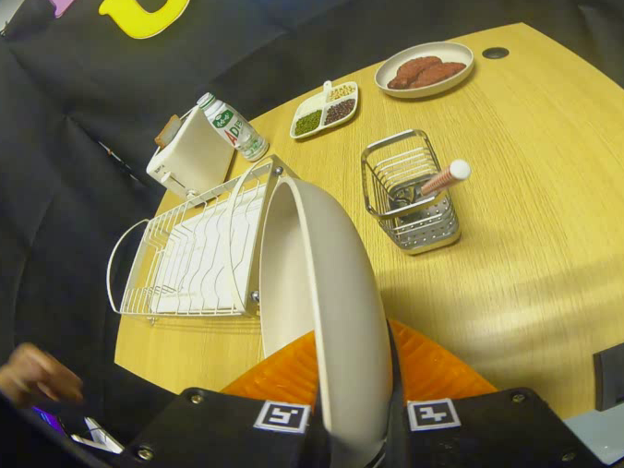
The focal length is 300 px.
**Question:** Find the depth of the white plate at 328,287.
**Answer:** 9.6 cm

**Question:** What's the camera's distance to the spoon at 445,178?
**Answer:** 19.2 cm

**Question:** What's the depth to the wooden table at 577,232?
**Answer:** 21.1 cm

